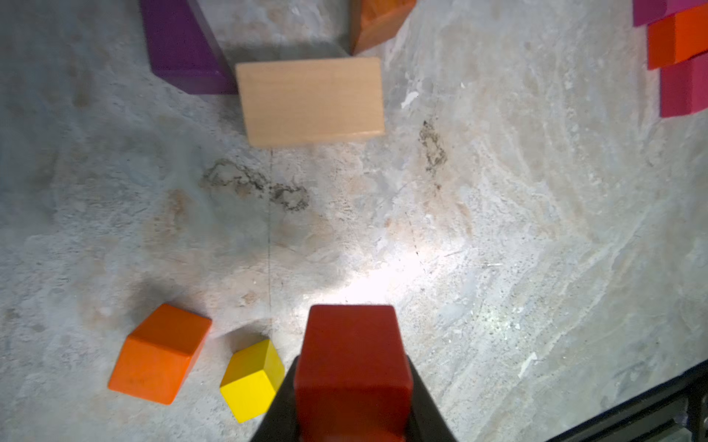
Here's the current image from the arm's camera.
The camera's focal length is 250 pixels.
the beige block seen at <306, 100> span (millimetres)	60
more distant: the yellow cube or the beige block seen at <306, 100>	yellow cube
